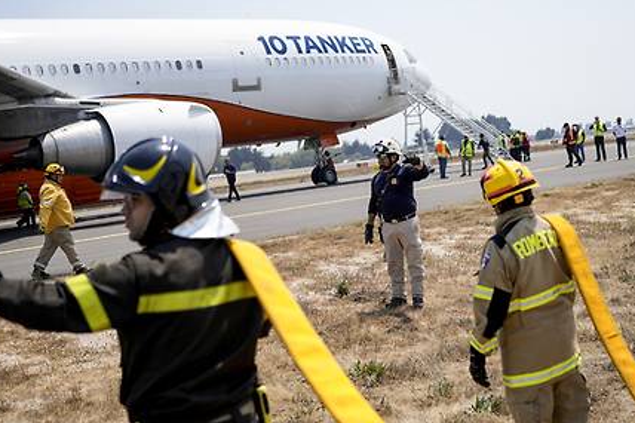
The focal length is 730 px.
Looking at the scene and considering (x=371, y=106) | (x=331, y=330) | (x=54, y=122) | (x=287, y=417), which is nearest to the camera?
(x=287, y=417)

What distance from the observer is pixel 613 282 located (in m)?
9.61

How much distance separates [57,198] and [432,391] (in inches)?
291

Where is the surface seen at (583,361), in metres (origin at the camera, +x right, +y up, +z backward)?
(2.59, -1.46, -6.92)

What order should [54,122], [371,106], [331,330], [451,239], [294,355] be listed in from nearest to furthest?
[294,355], [331,330], [451,239], [54,122], [371,106]

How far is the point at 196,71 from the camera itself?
21247 mm

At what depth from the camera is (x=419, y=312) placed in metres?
9.01

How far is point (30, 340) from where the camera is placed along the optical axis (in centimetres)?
887

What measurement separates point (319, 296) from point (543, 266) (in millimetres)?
5974

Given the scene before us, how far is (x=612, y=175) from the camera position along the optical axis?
23.2 meters

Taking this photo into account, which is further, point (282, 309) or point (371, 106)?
point (371, 106)

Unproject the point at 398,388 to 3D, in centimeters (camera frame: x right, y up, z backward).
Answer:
(74, -161, -660)

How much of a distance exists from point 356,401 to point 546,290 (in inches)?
72.0

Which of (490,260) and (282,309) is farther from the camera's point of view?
(490,260)

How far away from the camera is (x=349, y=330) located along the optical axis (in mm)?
8368

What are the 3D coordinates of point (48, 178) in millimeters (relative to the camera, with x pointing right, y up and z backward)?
(-4173, 503, -11755)

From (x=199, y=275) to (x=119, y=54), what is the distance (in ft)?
60.1

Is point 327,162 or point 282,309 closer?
point 282,309

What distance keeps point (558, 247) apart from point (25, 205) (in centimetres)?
1714

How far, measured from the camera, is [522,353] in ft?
13.8

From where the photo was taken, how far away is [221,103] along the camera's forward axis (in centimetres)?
2195

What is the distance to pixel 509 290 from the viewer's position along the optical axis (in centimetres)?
421

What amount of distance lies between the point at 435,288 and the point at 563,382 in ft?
19.4
